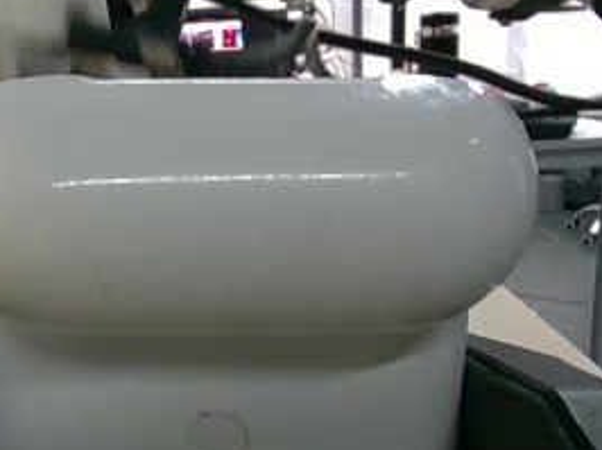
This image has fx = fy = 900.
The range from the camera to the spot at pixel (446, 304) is 3.2 in.
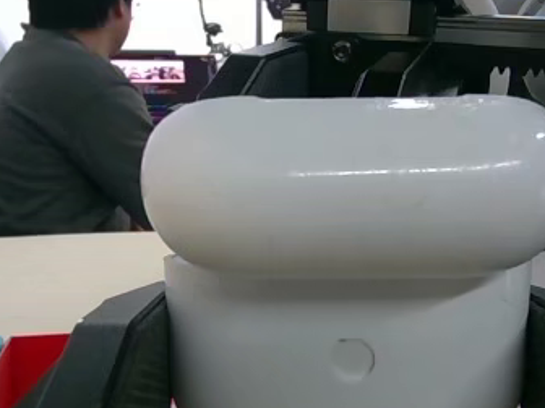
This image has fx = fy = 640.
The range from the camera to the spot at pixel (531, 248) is 3.0 in.
